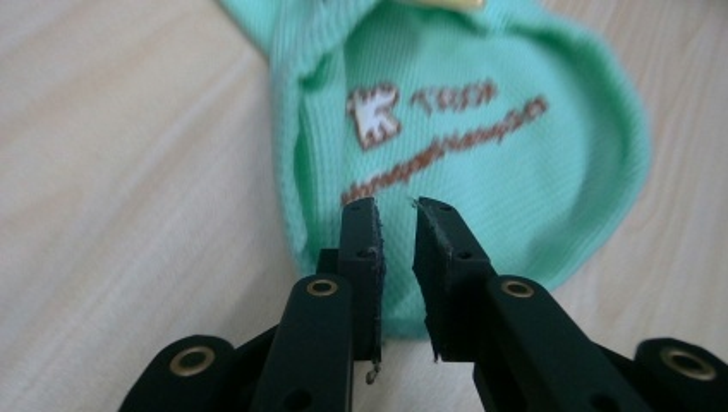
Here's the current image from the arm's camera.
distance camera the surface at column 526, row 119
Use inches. About 5.5 inches
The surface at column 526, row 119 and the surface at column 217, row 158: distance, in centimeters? About 11.2 centimeters
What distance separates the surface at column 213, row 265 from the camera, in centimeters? About 11.2 centimeters
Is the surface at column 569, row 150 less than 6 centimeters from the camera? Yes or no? No
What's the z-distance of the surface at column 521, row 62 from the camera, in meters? About 0.152 meters
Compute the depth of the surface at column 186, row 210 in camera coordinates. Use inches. About 4.6 inches
